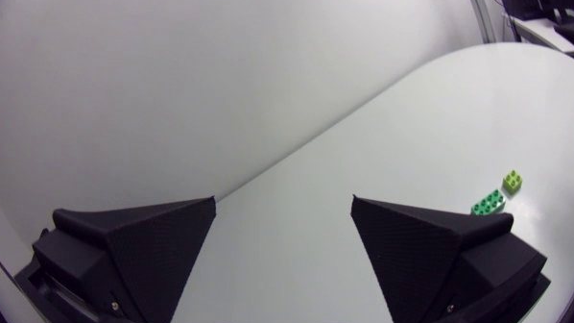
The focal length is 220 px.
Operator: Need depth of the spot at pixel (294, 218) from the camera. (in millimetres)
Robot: 522 millimetres
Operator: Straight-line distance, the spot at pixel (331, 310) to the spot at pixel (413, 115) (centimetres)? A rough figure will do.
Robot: 54 centimetres
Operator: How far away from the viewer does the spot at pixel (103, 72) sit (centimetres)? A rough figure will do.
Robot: 50 centimetres
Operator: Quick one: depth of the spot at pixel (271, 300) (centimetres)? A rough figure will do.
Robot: 37 centimetres
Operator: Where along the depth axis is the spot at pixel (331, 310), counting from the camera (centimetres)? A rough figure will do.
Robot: 29 centimetres
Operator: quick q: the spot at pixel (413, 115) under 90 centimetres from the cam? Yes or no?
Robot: Yes
